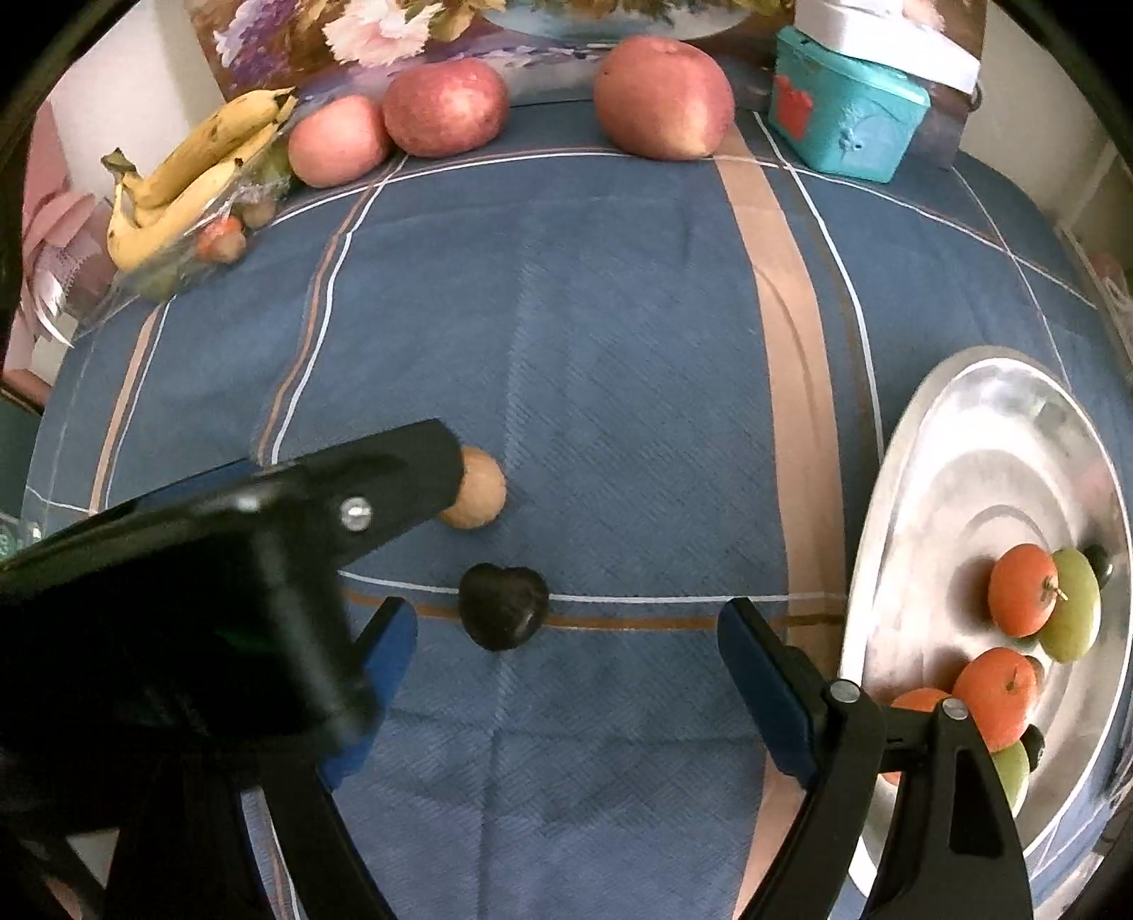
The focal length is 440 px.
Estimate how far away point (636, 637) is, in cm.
12.1
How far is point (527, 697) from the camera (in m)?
0.12
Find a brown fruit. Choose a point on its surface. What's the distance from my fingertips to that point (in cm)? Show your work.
Where the fingertips would meet: pixel (568, 604), depth ≈ 12.9 cm
Brown fruit: pixel (479, 496), depth ≈ 12.0 cm
Ahead = object depth - fingertip depth = 12.0 - 12.9 = -0.9 cm
Right of the fingertips ≈ -2.5 cm
Down from the fingertips ≈ -3.3 cm
Straight-line distance = sqrt(ahead^2 + right^2 + down^2) = sqrt((-0.9)^2 + (-2.5)^2 + (-3.3)^2) = 4.2 cm
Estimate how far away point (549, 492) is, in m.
0.14
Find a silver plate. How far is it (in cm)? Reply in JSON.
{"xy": [921, 425], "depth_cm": 9.7}
